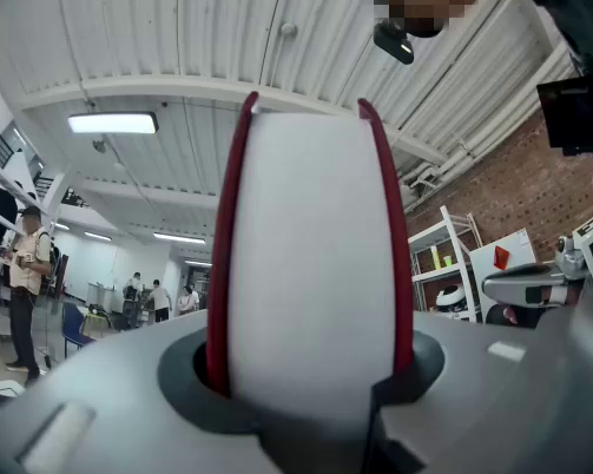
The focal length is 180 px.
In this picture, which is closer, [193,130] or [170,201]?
[193,130]

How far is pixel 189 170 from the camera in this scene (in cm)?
224.4

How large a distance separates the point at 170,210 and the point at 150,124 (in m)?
2.647

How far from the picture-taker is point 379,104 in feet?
4.437

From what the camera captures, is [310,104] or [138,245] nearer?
[310,104]

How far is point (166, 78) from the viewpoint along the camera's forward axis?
0.961m

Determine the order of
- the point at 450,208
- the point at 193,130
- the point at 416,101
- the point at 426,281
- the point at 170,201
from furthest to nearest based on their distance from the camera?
the point at 170,201, the point at 426,281, the point at 450,208, the point at 193,130, the point at 416,101

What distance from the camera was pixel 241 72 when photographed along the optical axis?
109.6cm

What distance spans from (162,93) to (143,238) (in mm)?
4950

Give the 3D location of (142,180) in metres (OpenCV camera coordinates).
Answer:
(-2.643, -0.873, 2.380)

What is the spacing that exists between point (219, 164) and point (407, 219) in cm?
298.4

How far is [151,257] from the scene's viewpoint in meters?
4.517

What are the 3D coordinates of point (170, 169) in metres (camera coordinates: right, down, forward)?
(-1.879, -0.954, 2.194)

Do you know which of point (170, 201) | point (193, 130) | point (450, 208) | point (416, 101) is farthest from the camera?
point (170, 201)

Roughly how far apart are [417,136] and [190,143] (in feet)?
9.055

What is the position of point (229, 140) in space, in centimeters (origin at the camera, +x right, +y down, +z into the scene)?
(-79.0, -109.9, 180.8)

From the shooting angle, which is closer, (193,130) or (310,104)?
(310,104)

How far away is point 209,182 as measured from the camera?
251.7 cm

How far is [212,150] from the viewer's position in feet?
6.310

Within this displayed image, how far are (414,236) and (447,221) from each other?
0.419m

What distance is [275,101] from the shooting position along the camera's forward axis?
1.201m

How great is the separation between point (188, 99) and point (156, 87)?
1.166ft

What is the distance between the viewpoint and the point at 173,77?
3.224ft
